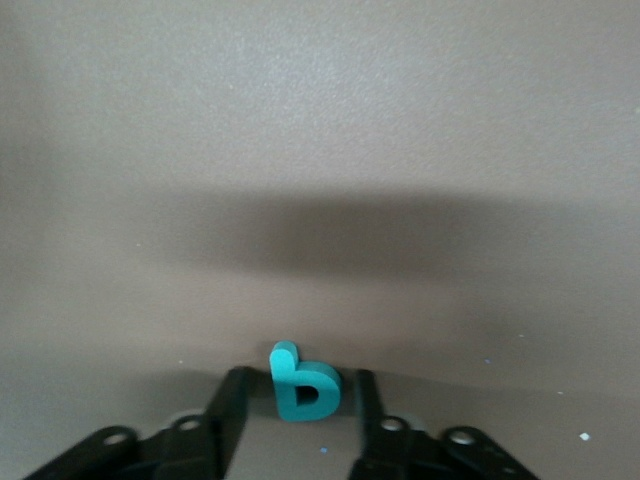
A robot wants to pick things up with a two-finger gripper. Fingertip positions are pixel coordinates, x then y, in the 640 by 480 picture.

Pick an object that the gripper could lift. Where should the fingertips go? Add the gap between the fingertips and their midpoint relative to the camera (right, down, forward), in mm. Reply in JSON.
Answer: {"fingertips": [[243, 368], [370, 388]], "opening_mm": 51, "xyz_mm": [-6, 53, 153]}

